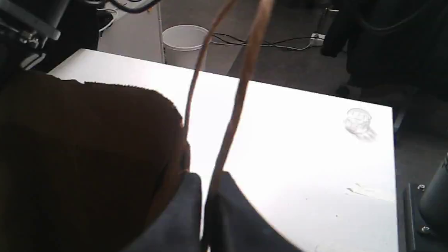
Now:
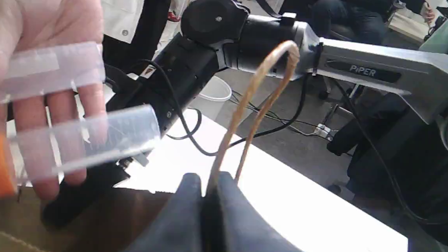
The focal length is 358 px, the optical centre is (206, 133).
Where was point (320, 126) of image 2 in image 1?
[313, 35]
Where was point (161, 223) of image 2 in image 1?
on the gripper
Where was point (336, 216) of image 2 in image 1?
[315, 111]
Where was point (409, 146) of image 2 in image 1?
[396, 19]
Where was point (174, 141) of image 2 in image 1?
hidden
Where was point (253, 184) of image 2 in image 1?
[223, 109]
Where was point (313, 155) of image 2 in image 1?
[314, 66]
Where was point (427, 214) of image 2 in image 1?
[435, 81]
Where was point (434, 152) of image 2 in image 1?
[423, 15]
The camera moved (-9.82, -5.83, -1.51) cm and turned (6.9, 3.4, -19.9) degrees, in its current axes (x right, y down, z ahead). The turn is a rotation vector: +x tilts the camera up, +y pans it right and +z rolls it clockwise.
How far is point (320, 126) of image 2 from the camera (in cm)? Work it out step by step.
Same point in image 1: (313, 35)
Lens distortion: small
With the camera's turn undone = (313, 35) rotated by (-6.9, -3.4, 19.9) degrees = (307, 117)
Shift in x = 307 - 320 = -13 px
Pixels from centre = 307 - 206 = 101 px
Depth = (focal length * move right - pixels from centre * move ahead) / shift = (358 * (-9.82) - 101 * (-1.51)) / (-13) = (-3515.56 - (-152.51)) / (-13) = -3363.05 / (-13) = 258.7 cm
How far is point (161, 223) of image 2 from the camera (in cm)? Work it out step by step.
Same point in image 1: it moves with the camera, so can't triangulate
Estimated depth ≈ 8.3 cm
